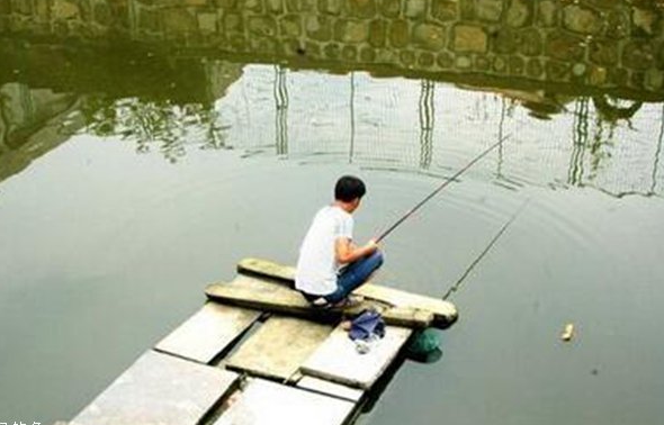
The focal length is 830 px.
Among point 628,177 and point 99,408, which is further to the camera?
point 628,177

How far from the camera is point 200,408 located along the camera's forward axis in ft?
18.8

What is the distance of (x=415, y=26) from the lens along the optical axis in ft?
46.7

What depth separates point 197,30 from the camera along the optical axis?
15.3 m

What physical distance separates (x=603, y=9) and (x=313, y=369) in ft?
31.4

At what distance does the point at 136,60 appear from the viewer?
14298mm

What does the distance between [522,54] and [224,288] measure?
320 inches

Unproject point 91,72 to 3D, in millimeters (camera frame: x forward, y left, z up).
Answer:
(13795, 3986, 2325)

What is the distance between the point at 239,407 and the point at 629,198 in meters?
5.43

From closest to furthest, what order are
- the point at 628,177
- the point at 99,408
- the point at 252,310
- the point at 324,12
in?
the point at 99,408
the point at 252,310
the point at 628,177
the point at 324,12

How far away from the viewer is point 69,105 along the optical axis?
1243 cm

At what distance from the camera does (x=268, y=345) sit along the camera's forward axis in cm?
656

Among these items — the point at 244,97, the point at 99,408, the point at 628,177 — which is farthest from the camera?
the point at 244,97

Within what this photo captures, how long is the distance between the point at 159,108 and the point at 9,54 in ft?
14.4

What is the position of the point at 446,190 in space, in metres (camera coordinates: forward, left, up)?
(9.39, -1.30, 0.25)

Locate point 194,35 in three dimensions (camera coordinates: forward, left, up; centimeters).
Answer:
(1516, 252, 323)

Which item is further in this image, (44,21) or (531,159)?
(44,21)

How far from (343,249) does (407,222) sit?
240 centimetres

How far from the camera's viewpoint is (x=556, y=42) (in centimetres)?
1348

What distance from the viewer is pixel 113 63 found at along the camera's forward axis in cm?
1416

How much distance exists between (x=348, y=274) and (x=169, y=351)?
153 cm

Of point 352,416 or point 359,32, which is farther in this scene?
point 359,32

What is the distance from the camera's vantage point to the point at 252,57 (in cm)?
1418
